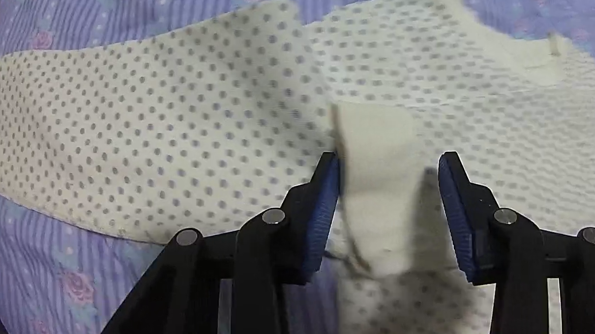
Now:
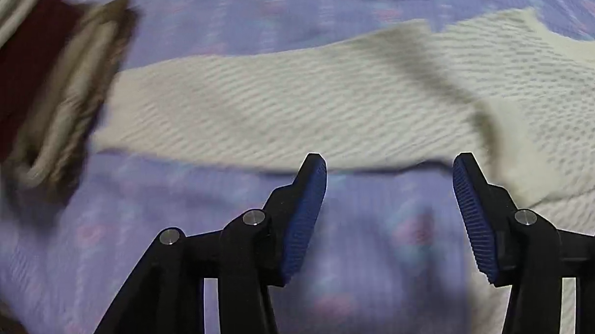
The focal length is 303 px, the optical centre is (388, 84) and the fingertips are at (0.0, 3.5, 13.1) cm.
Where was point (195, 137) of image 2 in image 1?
[21, 168]
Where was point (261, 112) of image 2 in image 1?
[80, 137]
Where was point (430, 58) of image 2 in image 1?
[291, 63]
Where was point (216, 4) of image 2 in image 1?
out of view
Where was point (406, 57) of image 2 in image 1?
[256, 59]
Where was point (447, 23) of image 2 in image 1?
[335, 6]
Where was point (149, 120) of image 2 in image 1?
out of view
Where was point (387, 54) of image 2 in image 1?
[232, 52]
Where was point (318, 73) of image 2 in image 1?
[144, 80]
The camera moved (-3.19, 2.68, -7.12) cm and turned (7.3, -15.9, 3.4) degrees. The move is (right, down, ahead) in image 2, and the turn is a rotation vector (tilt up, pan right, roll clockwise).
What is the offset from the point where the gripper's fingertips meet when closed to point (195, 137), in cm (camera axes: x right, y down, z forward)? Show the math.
In image 1: (21, 168)
Lens distortion: too large to triangulate
Depth by eye: about 16.8 cm
Right of the camera: about -12.7 cm
Down from the camera: about 3.5 cm
Offset = (right, down, depth) - fingertips = (-12.7, 3.5, 16.8) - (0.0, 3.5, 13.1) = (-12.7, 0.0, 3.7) cm
Would closing now pinch that exact spot? no
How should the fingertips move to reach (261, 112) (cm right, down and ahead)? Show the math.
In image 1: (80, 137)
Lens distortion: too large to triangulate
Depth by eye: about 18.3 cm
Right of the camera: about -8.2 cm
Down from the camera: about 1.8 cm
Offset = (right, down, depth) - fingertips = (-8.2, 1.8, 18.3) - (0.0, 3.5, 13.1) = (-8.2, -1.7, 5.2) cm
Would closing now pinch that exact spot? no
